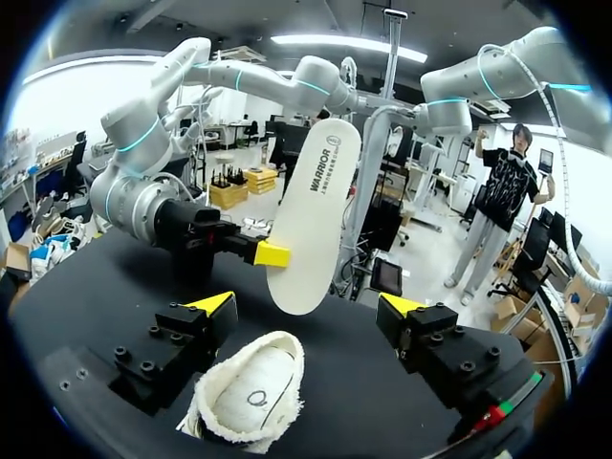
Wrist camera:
Prompt: Ignore everything else; how wide is the insole at x=307, y=227? Answer in m.
Response: about 0.075 m

Prompt: Estimate the camera's range to the insole at x=307, y=227. Answer in m.
Response: about 0.235 m

